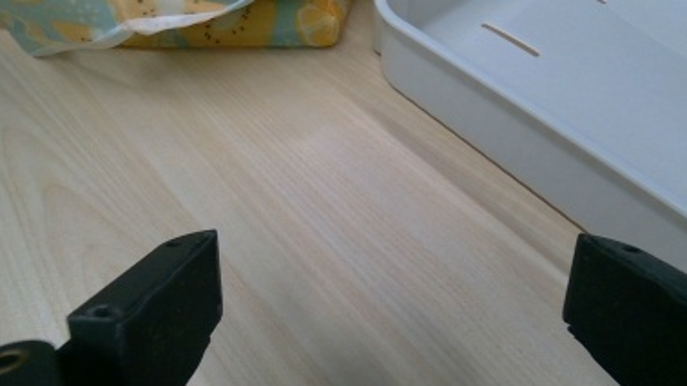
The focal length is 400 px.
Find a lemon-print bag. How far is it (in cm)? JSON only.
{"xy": [53, 26], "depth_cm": 15.6}
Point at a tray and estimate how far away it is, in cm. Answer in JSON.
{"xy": [584, 86], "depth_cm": 18.5}
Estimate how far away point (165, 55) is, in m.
0.199
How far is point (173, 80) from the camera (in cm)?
19.0
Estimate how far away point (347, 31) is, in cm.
20.5
